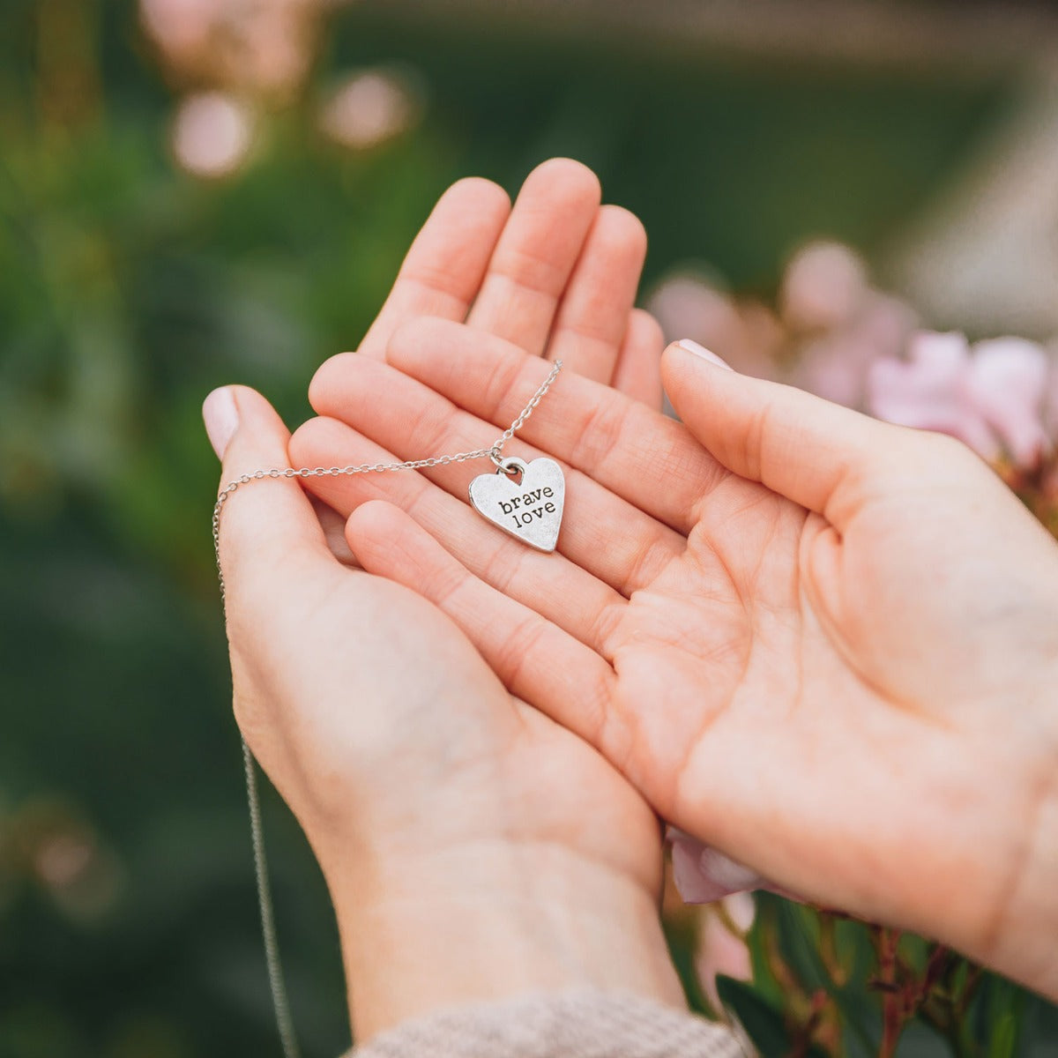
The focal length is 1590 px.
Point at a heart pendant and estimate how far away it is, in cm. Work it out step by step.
Pixel: (523, 501)
Edge pixels: (477, 476), (561, 520)
Size in the image = √((561 - 477)² + (520 - 476)²) = 95 px
Real size ≈ 2.0 cm
Distance from the camera = focal length × real size / size in the image = 1590 × 2.0 / 95 = 33.5 cm
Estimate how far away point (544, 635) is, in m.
0.314
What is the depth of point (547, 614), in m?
0.326
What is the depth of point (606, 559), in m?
0.337
